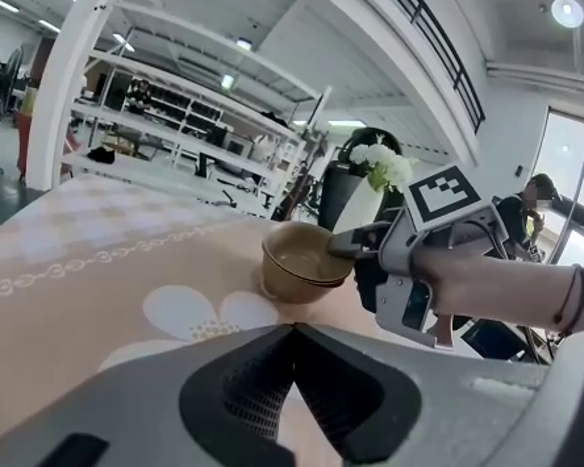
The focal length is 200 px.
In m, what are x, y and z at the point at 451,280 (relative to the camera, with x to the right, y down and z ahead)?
(0.128, 0.039, 0.134)

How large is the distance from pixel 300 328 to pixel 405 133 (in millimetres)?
4497

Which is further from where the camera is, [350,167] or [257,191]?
[257,191]

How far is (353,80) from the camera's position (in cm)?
255.3

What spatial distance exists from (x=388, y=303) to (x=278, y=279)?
118mm

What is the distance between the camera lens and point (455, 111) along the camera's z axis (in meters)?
1.95

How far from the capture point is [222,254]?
0.27m

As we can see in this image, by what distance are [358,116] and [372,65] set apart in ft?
5.60

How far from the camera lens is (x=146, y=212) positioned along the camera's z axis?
274 millimetres

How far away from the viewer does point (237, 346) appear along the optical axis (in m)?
0.08

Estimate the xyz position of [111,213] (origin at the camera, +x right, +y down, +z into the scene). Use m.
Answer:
(-0.254, -0.025, 0.223)

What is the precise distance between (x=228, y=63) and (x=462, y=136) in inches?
131.99

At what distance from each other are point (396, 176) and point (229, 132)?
7.730ft

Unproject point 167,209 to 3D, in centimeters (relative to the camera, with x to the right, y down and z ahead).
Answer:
(-21.5, -4.0, 31.1)

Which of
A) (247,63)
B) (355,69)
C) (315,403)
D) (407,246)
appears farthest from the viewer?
(355,69)

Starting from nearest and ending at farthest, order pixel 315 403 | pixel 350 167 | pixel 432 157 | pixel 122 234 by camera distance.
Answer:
pixel 315 403 → pixel 122 234 → pixel 350 167 → pixel 432 157

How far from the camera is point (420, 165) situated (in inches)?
144.79

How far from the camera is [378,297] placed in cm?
17.5

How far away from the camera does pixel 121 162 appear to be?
1425mm

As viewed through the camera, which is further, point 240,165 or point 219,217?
point 240,165

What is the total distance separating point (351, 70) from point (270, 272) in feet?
10.73

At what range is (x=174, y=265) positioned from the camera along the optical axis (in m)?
0.21
